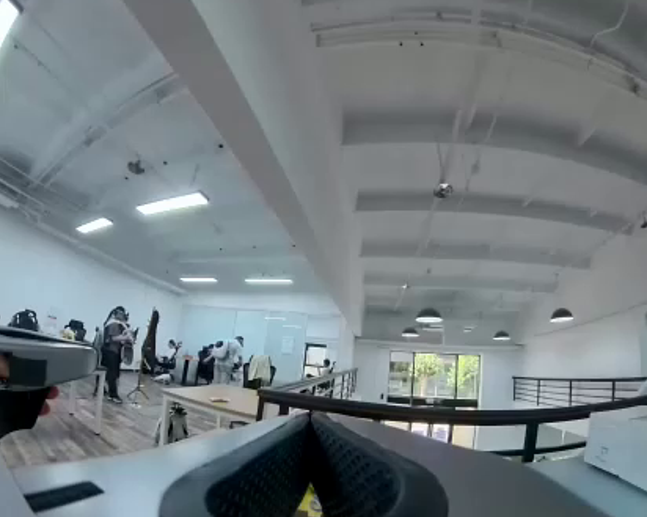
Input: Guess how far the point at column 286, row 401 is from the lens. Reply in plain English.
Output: Around 1.1 metres.
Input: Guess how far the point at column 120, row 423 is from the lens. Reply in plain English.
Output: Around 2.0 metres.
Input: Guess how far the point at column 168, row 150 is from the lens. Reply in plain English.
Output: Around 3.0 metres.
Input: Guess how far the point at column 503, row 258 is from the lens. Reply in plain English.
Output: Around 4.4 metres.
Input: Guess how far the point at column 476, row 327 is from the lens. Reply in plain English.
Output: Around 5.9 metres.
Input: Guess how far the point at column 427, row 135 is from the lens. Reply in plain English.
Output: Around 2.4 metres.
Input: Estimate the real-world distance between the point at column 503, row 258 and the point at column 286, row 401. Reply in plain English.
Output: My estimate is 5.3 metres.
